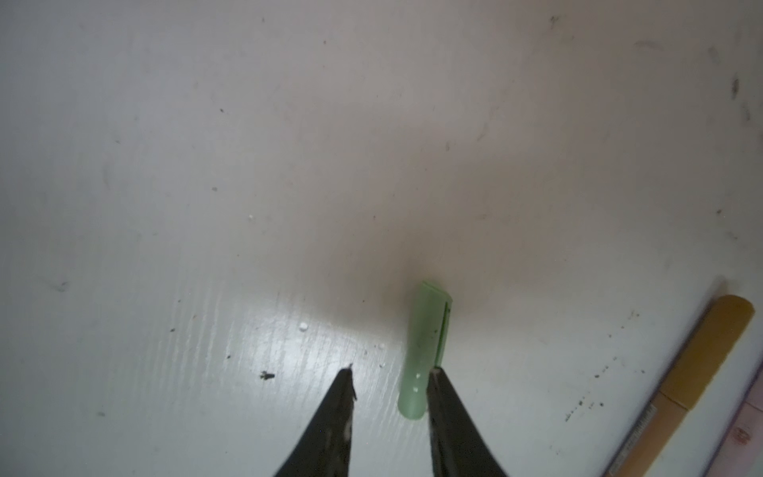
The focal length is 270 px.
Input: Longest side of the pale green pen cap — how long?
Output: 6.6cm
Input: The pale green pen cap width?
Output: 1.7cm
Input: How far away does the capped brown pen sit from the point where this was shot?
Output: 13.9cm
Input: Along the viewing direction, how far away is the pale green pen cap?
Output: 12.5cm
